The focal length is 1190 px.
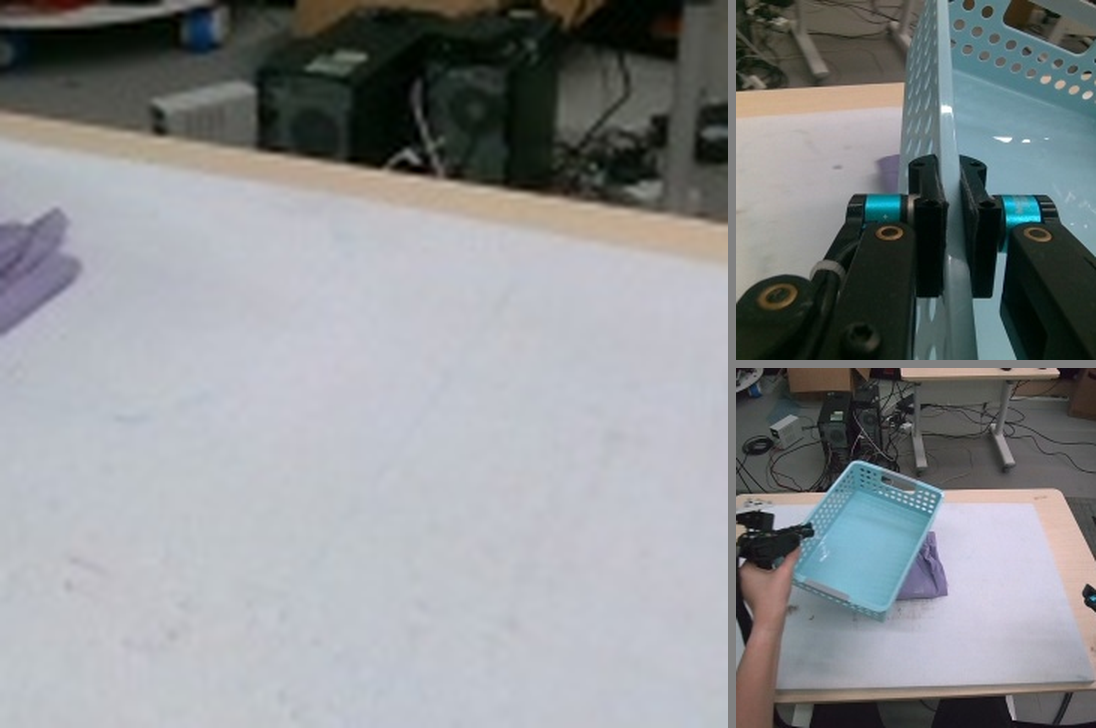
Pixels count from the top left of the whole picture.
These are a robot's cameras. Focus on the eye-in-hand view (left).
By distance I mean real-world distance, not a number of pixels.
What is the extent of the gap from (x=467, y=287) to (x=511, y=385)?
0.075m

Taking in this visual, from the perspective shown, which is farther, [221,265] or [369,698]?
[221,265]

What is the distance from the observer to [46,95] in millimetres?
2789

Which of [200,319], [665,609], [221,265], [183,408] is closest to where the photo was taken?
[665,609]

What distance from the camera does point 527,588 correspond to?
33.2 cm

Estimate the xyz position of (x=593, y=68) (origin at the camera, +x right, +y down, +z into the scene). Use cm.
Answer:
(51.9, -67.6, 275.2)

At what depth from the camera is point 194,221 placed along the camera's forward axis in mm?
538

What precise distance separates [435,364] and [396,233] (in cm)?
11.3

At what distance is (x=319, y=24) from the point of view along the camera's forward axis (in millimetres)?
2727

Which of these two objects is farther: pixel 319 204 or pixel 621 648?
pixel 319 204

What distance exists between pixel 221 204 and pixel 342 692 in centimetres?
30.5

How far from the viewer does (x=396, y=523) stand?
35.6 centimetres

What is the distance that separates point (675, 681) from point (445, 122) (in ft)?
5.459

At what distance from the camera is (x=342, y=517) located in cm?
35.7

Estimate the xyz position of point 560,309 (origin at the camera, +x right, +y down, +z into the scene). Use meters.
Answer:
(0.075, -0.021, 0.466)

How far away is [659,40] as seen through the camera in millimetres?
2828

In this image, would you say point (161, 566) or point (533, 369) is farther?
point (533, 369)

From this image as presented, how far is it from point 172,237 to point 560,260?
168mm

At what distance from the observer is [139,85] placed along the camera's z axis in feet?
9.280

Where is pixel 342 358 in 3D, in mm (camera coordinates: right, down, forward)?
(-9, -2, 434)

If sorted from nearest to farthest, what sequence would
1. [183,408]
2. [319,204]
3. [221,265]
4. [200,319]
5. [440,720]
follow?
1. [440,720]
2. [183,408]
3. [200,319]
4. [221,265]
5. [319,204]

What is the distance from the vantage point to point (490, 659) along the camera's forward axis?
309 mm

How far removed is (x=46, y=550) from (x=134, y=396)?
0.273 feet
